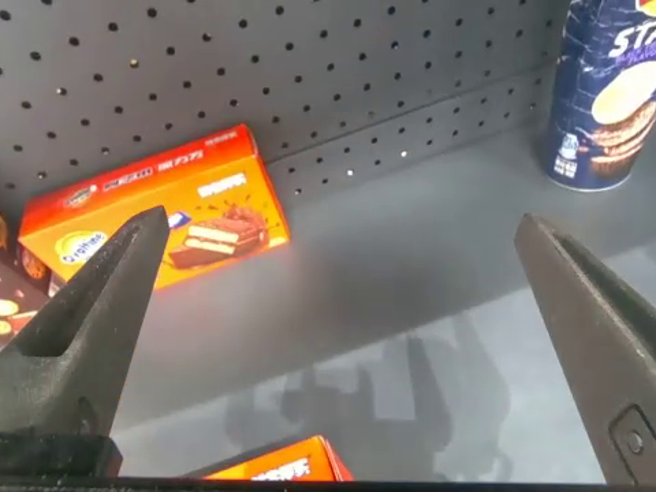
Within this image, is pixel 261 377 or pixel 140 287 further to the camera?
pixel 261 377

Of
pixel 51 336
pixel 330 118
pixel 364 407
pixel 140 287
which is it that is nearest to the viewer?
pixel 51 336

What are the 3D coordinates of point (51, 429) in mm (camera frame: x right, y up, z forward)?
(-41, -27, 63)

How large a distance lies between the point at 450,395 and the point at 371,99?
227 millimetres

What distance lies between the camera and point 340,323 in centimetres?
33.3

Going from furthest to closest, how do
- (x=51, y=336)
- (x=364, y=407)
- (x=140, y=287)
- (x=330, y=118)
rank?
(x=330, y=118) > (x=364, y=407) > (x=140, y=287) > (x=51, y=336)

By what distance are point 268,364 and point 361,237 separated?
0.13 meters

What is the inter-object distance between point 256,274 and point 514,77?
27.2 cm

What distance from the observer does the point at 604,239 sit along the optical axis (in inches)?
13.48

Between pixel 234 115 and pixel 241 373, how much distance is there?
0.19 m

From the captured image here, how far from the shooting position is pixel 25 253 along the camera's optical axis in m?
0.33

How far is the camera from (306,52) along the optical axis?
1.042ft

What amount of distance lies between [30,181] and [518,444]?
369 mm

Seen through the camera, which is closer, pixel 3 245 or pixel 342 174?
pixel 3 245

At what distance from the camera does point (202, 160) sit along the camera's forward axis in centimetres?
31.3

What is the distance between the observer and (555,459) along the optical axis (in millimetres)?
259

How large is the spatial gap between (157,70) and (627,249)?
35.3 centimetres

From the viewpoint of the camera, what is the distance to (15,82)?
0.877 feet

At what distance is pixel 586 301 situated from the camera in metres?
0.09

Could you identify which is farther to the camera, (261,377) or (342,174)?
(342,174)

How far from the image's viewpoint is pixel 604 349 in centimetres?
8.7

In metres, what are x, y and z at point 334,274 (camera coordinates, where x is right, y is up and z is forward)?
(0.005, -0.022, 0.361)

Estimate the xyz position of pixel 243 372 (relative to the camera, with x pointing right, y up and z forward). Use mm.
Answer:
(-60, -91, 321)
